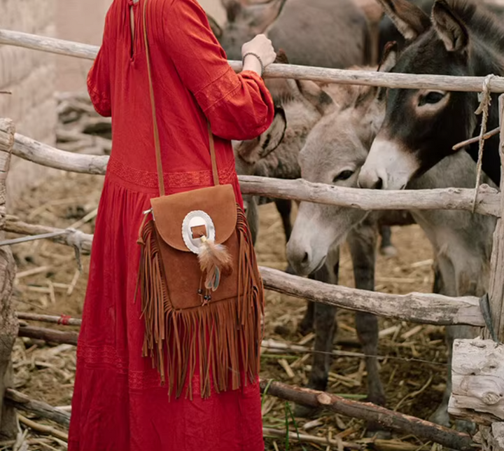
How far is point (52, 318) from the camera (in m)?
3.553
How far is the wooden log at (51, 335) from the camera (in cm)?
352.3
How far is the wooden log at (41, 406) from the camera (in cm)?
324.6
